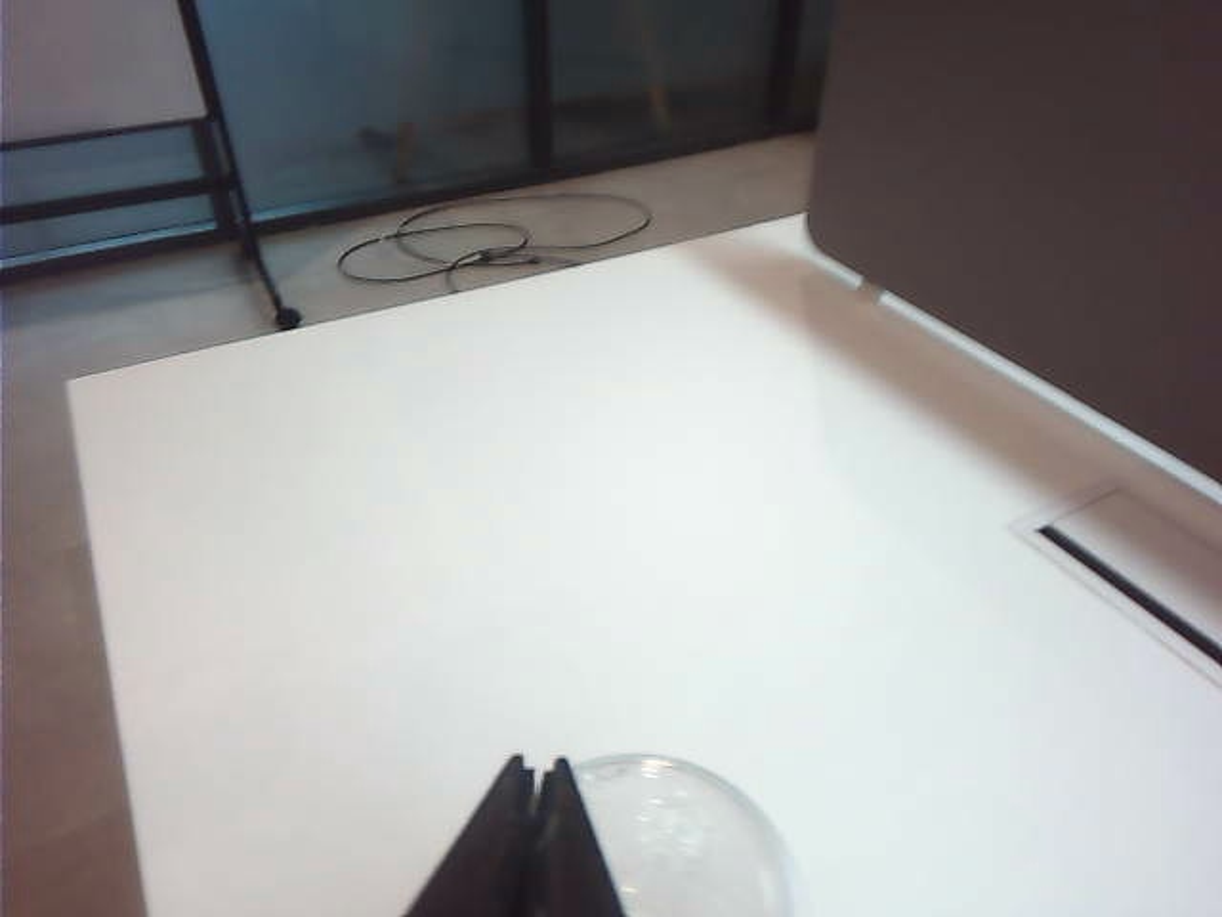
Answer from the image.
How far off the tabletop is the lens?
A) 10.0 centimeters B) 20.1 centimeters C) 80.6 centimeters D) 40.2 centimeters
D
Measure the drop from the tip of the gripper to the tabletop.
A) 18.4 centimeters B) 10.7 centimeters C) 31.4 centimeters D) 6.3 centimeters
C
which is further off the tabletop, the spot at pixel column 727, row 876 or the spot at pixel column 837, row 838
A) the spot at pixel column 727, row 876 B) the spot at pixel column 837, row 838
A
